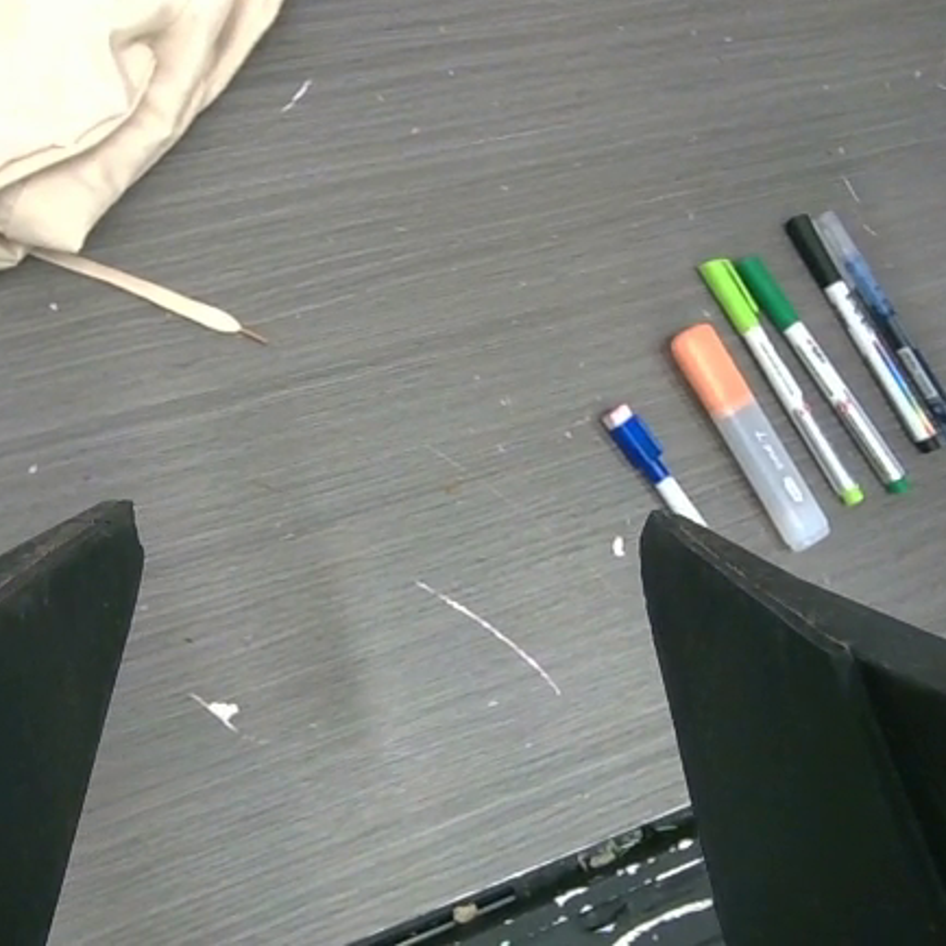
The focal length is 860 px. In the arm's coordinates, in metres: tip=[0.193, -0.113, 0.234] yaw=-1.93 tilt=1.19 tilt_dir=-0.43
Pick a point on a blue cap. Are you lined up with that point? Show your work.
Blue cap: at (626, 428)
Going straight down, the gripper lands at: (291, 620)
Offset right in the picture ≈ 0.151 m
Offset up in the picture ≈ 0.091 m
Picture right, in the arm's axes = (cos(yaw), sin(yaw)) = (cos(-1.93), sin(-1.93)) = (-0.352, -0.936)
Picture up, in the arm's axes = (-sin(yaw), cos(yaw)) = (0.936, -0.352)
Move = offset right × picture right + offset up × picture up = 0.151 × (-0.352, -0.936) + 0.091 × (0.936, -0.352) = (0.032, -0.173) m
Target = tip + move = (0.193, -0.113) + (0.032, -0.173) = (0.225, -0.286) m
Length of the move = √(0.032² + (-0.173)²) = 0.176 m
Lined up (within 0.02 m)? 0.176 ≥ 0.02, so no
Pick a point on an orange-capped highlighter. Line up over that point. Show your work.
Orange-capped highlighter: at (698, 352)
Going straight down, the gripper lands at: (291, 620)
Offset right in the picture ≈ 0.188 m
Offset up in the picture ≈ 0.129 m
Picture right, in the arm's axes = (cos(yaw), sin(yaw)) = (cos(-1.93), sin(-1.93)) = (-0.352, -0.936)
Picture up, in the arm's axes = (-sin(yaw), cos(yaw)) = (0.936, -0.352)
Move = offset right × picture right + offset up × picture up = 0.188 × (-0.352, -0.936) + 0.129 × (0.936, -0.352) = (0.055, -0.221) m
Target = tip + move = (0.193, -0.113) + (0.055, -0.221) = (0.248, -0.334) m
Length of the move = √(0.055² + (-0.221)²) = 0.228 m
Already lined up (within 0.02 m)? 0.228 ≥ 0.02, so no
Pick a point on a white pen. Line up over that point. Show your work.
White pen: at (718, 271)
Going straight down, the gripper lands at: (291, 620)
Offset right in the picture ≈ 0.208 m
Offset up in the picture ≈ 0.178 m
Picture right, in the arm's axes = (cos(yaw), sin(yaw)) = (cos(-1.93), sin(-1.93)) = (-0.352, -0.936)
Picture up, in the arm's axes = (-sin(yaw), cos(yaw)) = (0.936, -0.352)
Move = offset right × picture right + offset up × picture up = 0.208 × (-0.352, -0.936) + 0.178 × (0.936, -0.352) = (0.093, -0.257) m
Target = tip + move = (0.193, -0.113) + (0.093, -0.257) = (0.286, -0.370) m
Length of the move = √(0.093² + (-0.257)²) = 0.273 m
Already lined up (within 0.02 m)? 0.273 ≥ 0.02, so no
